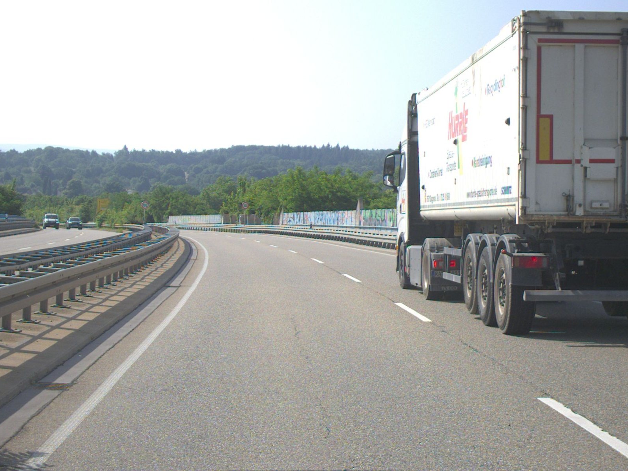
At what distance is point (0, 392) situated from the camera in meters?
10.7

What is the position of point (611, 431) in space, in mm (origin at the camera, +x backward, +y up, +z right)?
(-9516, -1377, 2102)

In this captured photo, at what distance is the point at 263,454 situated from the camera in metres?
8.60

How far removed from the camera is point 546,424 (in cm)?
990

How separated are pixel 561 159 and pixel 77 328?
6035 millimetres

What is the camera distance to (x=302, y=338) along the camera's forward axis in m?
16.4

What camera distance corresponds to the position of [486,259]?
63.2 ft

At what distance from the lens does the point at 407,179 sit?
91.3 ft

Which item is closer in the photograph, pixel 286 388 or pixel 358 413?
pixel 358 413

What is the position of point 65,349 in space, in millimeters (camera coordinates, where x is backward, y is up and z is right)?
(-13900, -1167, -2573)

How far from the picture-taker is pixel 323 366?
1337 cm

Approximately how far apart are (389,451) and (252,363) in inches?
200

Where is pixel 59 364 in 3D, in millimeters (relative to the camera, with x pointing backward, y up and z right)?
(-12780, -1216, -2422)

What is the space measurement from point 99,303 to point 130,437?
1123cm

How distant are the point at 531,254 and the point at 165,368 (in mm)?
4957

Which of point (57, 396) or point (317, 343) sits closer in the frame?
point (57, 396)

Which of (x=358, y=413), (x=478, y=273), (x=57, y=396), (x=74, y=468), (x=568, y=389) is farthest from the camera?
(x=478, y=273)

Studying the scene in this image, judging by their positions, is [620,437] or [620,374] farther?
[620,374]

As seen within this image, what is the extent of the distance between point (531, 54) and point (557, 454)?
25.3 ft

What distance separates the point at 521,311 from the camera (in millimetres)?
15705

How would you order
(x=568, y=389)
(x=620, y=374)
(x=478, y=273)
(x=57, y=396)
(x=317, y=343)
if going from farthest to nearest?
1. (x=478, y=273)
2. (x=317, y=343)
3. (x=620, y=374)
4. (x=568, y=389)
5. (x=57, y=396)

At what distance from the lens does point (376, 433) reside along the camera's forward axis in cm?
933

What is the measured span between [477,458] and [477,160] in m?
11.4
